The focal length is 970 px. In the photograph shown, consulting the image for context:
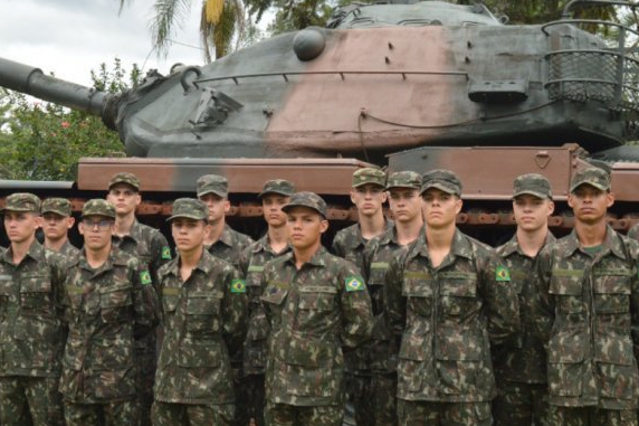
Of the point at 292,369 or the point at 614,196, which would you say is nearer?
the point at 292,369

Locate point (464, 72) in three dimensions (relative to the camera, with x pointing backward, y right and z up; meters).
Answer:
(-7.52, 1.11, 1.08)

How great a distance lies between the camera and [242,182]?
6.98m

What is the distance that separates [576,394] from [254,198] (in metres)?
3.34

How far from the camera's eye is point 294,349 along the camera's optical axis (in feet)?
15.9

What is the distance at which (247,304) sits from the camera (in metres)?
5.17

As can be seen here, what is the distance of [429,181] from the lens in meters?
4.82

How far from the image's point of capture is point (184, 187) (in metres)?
7.10

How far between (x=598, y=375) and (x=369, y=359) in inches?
54.6

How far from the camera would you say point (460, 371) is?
462cm

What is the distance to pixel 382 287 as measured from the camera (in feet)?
17.1

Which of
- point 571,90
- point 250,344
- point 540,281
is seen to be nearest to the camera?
point 540,281

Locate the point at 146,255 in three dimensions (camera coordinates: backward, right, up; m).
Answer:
(-6.23, -1.10, -0.27)

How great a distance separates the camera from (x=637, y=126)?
795 cm

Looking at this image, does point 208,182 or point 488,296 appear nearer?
point 488,296

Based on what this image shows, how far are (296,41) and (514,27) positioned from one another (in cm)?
177

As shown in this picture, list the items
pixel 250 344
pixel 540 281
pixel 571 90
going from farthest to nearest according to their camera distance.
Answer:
pixel 571 90 → pixel 250 344 → pixel 540 281

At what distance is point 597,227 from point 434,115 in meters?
2.96

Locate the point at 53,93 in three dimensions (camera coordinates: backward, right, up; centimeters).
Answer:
(-1012, -272, 122)

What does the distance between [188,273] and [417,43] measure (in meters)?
3.47

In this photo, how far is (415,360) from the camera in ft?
15.4

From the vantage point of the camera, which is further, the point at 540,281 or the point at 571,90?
the point at 571,90

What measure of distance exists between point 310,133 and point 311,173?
0.89m
